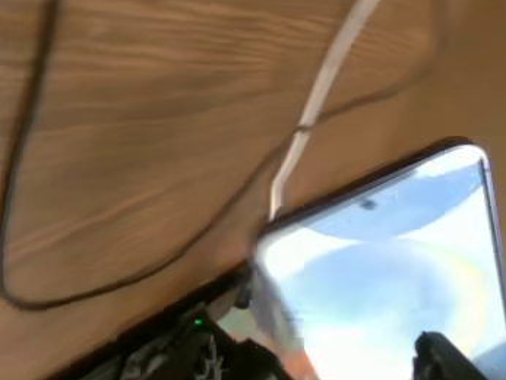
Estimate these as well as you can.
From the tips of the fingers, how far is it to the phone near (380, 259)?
Roughly 0.065 m
